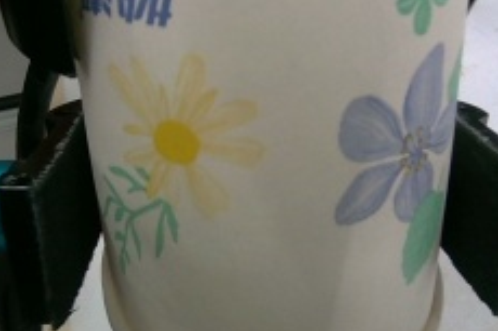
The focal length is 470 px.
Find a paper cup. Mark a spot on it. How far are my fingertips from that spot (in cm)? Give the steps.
Where the fingertips would meet: at (259, 180), depth ≈ 11.2 cm
Paper cup: at (269, 5), depth ≈ 6.0 cm
Ahead = object depth - fingertip depth = 6.0 - 11.2 = -5.2 cm
Right of the fingertips ≈ -0.3 cm
Down from the fingertips ≈ -2.5 cm
Straight-line distance = sqrt(ahead^2 + right^2 + down^2) = sqrt((-5.2)^2 + (-0.3)^2 + (-2.5)^2) = 5.8 cm
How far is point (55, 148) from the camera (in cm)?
8.7
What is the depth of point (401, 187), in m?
0.07
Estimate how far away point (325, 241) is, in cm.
7.3
